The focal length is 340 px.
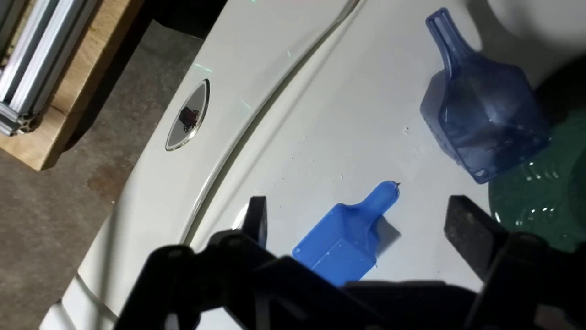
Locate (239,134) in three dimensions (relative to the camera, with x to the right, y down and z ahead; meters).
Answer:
(-0.058, -0.034, 0.351)

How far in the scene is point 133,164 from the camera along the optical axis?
1.261 meters

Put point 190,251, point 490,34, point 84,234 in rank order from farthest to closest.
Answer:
1. point 84,234
2. point 490,34
3. point 190,251

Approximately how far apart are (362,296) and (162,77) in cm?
124.8

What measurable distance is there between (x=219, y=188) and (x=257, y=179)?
0.044 m

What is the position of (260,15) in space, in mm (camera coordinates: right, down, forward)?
(-36, -153, 339)

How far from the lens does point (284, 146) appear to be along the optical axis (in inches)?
12.87

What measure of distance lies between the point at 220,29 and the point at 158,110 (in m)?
0.941

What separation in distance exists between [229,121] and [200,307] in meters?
0.264

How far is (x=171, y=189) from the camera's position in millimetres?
393

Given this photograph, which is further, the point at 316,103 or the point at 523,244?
the point at 316,103

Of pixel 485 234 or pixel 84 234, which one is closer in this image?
pixel 485 234

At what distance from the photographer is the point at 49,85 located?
0.451 metres

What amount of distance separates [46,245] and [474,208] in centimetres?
174.5

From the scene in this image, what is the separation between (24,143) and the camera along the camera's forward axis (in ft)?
1.566

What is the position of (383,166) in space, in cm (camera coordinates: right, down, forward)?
(8.6, -0.1, 33.1)

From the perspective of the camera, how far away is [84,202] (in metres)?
1.341

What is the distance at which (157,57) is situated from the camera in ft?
3.841

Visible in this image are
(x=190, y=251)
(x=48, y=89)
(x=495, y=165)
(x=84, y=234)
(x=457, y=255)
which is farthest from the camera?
(x=84, y=234)

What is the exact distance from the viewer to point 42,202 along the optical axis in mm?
1378

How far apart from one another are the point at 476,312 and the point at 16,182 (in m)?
1.752

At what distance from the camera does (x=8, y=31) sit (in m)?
0.413

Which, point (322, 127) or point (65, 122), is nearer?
point (322, 127)
